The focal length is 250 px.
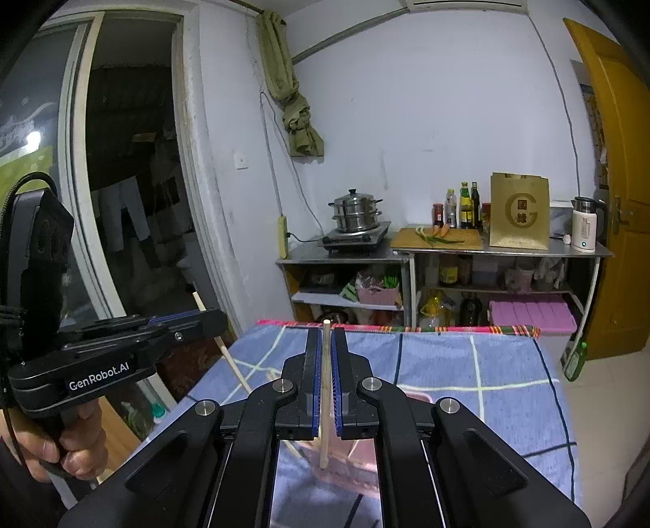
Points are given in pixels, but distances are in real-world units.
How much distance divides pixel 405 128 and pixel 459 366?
4.454 ft

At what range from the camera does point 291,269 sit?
1501 millimetres

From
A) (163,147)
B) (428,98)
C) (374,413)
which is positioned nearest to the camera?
(374,413)

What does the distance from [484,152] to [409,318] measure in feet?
3.418

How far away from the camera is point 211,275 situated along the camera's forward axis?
4.286ft

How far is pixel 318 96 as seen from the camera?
1388 millimetres

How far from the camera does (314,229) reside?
1.737 metres

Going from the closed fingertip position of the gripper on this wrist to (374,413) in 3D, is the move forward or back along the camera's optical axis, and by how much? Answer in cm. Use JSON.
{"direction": "back", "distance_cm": 6.1}

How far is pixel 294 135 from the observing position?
4.791 feet

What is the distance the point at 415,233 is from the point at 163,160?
2.817 m

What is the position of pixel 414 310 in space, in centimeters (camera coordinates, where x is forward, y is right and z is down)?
(121.2, 46.9, 19.4)

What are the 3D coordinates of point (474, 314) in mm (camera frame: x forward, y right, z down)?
(1326, 930, 254)

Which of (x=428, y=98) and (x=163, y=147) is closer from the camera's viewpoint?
(x=428, y=98)

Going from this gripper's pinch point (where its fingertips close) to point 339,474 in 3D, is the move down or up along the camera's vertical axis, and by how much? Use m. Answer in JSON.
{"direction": "down", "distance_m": 0.226}

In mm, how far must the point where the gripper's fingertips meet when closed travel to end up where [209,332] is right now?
76

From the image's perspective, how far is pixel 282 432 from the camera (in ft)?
0.211

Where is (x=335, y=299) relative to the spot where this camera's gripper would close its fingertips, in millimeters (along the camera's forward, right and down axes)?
(1291, 68, 113)

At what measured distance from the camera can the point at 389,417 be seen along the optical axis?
2.43 inches

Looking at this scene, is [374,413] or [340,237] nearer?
[374,413]

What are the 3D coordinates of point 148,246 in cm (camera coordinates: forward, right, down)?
(277.3, -235.2, -35.8)

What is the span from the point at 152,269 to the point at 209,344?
5.879 ft

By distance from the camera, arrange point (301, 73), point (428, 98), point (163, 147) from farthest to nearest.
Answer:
point (163, 147), point (301, 73), point (428, 98)

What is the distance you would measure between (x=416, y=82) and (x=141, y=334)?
1661 mm

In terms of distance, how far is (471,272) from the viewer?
1266 millimetres

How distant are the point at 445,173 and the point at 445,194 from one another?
12.7cm

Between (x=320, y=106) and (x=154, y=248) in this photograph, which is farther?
(x=154, y=248)

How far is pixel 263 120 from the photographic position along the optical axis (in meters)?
1.247
